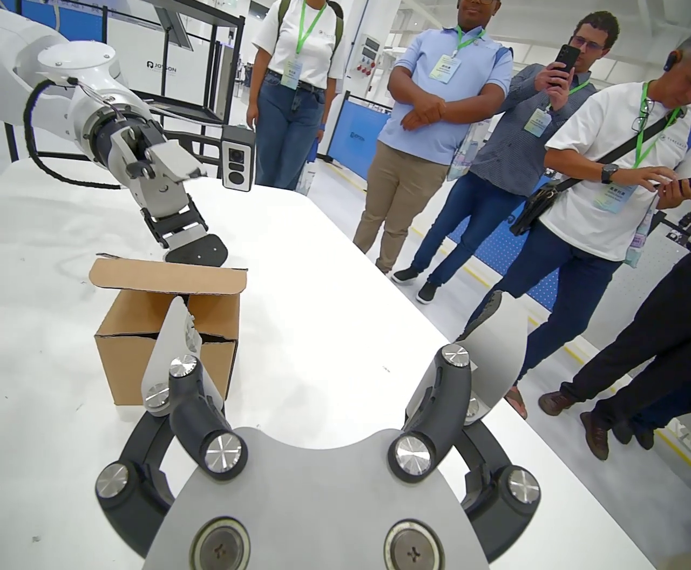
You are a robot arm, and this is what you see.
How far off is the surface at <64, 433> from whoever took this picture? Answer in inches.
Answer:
6.6 in
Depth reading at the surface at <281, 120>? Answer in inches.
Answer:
55.5 in
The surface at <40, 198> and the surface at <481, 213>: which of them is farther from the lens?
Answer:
the surface at <481, 213>
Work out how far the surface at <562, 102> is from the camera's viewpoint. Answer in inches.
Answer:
41.5 in
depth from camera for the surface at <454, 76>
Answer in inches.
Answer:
41.3 in
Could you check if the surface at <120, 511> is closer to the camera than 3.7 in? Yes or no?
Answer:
yes
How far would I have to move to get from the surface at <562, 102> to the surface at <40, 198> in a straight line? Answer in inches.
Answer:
69.7 in
